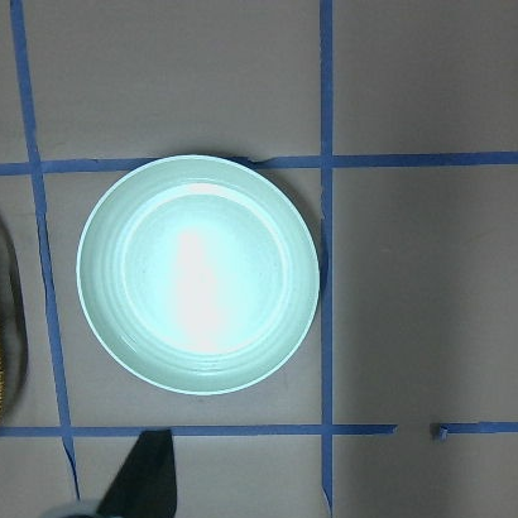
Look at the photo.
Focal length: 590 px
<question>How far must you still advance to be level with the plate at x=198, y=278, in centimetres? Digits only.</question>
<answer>33.6</answer>
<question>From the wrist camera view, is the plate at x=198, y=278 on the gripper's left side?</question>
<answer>Yes.</answer>
